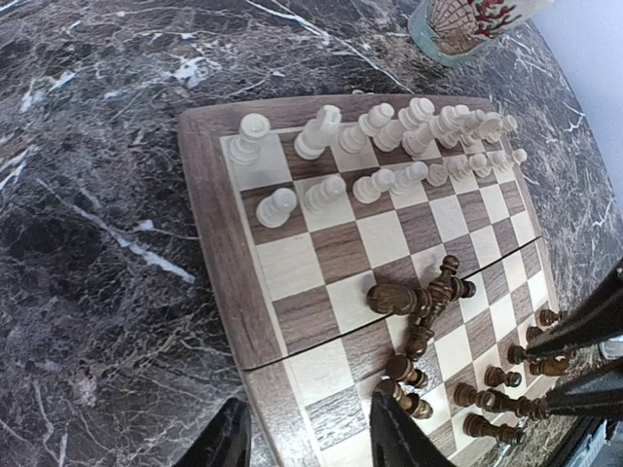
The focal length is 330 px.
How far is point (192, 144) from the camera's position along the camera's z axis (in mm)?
167

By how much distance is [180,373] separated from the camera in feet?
0.538

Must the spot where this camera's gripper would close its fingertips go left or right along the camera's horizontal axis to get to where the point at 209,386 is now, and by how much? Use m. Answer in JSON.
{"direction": "left", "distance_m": 0.054}

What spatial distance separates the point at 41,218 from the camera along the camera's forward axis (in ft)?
0.498

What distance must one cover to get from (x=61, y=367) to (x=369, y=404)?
17.4cm

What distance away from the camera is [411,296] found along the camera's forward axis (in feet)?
0.577

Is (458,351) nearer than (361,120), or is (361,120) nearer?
(361,120)

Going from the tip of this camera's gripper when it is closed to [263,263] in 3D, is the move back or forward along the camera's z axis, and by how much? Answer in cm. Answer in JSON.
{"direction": "forward", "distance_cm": 7.5}

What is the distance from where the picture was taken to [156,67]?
0.194 meters

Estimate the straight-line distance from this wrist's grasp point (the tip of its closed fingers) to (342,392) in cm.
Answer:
8.3

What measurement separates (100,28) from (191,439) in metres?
0.283

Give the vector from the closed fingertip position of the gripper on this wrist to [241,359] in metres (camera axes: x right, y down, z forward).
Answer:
(-0.032, 0.007, 0.061)

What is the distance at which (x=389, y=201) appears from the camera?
20.3 centimetres

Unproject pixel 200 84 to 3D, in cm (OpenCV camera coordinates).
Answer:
(-7.0, -10.2, 20.3)

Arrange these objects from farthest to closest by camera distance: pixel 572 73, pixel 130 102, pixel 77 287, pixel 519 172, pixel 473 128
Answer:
pixel 572 73 > pixel 519 172 > pixel 473 128 > pixel 130 102 > pixel 77 287

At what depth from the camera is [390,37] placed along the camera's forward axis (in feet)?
0.926

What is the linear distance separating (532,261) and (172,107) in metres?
0.313

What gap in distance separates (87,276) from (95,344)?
0.038 metres

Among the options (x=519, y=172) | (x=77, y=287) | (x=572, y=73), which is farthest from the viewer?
(x=572, y=73)

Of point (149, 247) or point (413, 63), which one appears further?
point (413, 63)

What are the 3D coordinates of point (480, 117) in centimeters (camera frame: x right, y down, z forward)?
(12.2, -8.1, 19.8)

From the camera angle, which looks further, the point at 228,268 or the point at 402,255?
the point at 402,255

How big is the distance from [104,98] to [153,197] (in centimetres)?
7.9

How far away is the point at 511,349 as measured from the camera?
21.7 centimetres

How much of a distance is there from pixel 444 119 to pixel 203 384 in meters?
0.206

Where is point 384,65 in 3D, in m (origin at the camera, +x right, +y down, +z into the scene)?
(0.074, -0.152, 0.268)

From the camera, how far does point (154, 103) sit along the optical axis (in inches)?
7.45
